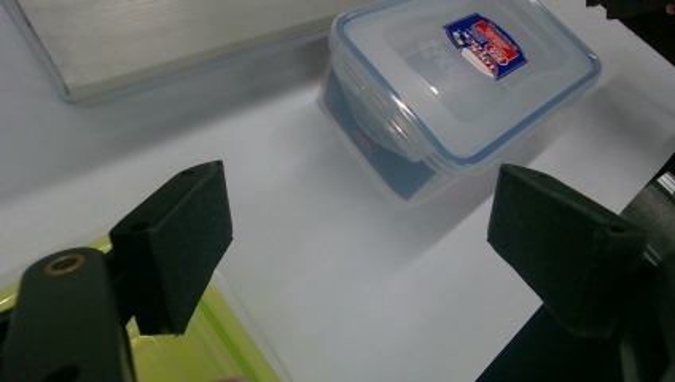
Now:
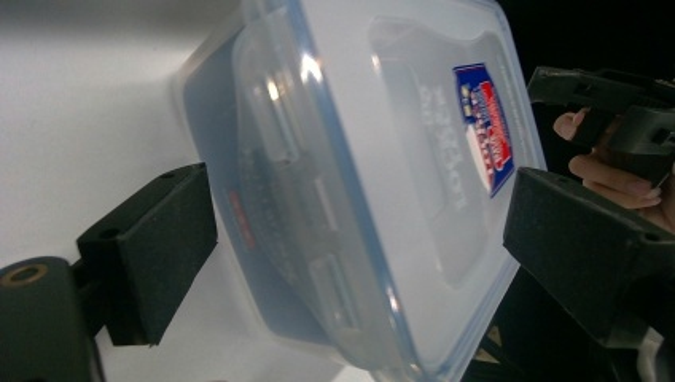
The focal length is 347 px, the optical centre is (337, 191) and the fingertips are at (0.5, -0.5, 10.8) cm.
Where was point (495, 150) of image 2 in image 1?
[497, 55]
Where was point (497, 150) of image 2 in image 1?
[499, 54]
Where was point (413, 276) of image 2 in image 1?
[432, 117]
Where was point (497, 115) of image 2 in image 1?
[496, 35]
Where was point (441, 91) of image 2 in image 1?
[435, 40]
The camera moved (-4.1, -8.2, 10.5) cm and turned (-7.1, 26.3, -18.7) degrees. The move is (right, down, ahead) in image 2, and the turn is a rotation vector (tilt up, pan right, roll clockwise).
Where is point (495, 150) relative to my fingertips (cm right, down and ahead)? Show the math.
In image 1: (497, 55)
Lens distortion: small
With the camera's turn undone = (497, 55) rotated by (7.1, -26.3, 18.7) degrees = (371, 53)
Shift in x = 371 - 495 = -124 px
Pixels from centre = 371 - 337 = 34 px
Depth = (focal length × move right - pixels from centre × move ahead) / shift = (347 × (-4.1) - 34 × 10.5) / (-124) = (-1422.7 - 357) / (-124) = -1779.7 / (-124) = 14.4 cm
Right of the camera = (x - centre x) × depth / focal length = (495 - 337) × 14.4 / 347 = 6.6 cm
Down from the camera = (y - centre y) × depth / focal length = (150 - 191) × 14.4 / 347 = -1.7 cm
Offset = (right, down, depth) - fingertips = (6.6, -1.7, 14.4) - (0.5, -0.5, 10.8) = (6.1, -1.2, 3.6) cm
If I closed now, would that point be between the fingertips? no
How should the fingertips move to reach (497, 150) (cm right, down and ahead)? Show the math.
In image 1: (499, 54)
Lens distortion: small
With the camera's turn undone = (499, 54) rotated by (7.1, -26.3, 18.7) degrees = (373, 53)
Shift in x = 373 - 497 = -124 px
Pixels from centre = 373 - 337 = 36 px
Depth = (focal length × move right - pixels from centre × move ahead) / shift = (347 × (-4.1) - 36 × 10.5) / (-124) = (-1422.7 - 378) / (-124) = -1800.7 / (-124) = 14.5 cm
Right of the camera = (x - centre x) × depth / focal length = (497 - 337) × 14.5 / 347 = 6.7 cm
Down from the camera = (y - centre y) × depth / focal length = (150 - 191) × 14.5 / 347 = -1.7 cm
Offset = (right, down, depth) - fingertips = (6.7, -1.7, 14.5) - (0.5, -0.5, 10.8) = (6.2, -1.2, 3.7) cm
If I closed now, would that point be between the fingertips? no
